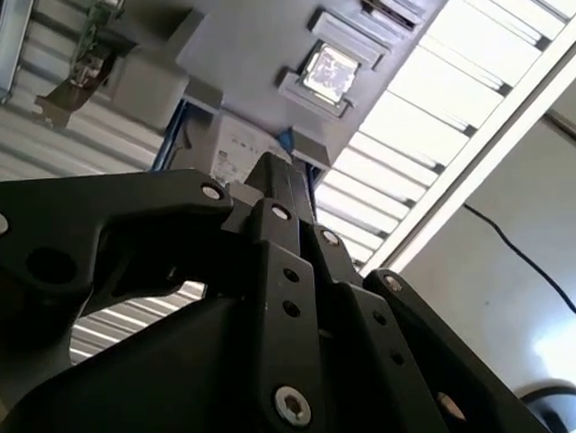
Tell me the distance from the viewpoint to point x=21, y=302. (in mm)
62 millimeters
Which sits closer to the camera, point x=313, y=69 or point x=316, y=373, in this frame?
point x=316, y=373
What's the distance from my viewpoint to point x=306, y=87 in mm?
338 millimeters
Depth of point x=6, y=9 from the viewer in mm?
294 millimeters
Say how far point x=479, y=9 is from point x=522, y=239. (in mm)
1311 millimeters
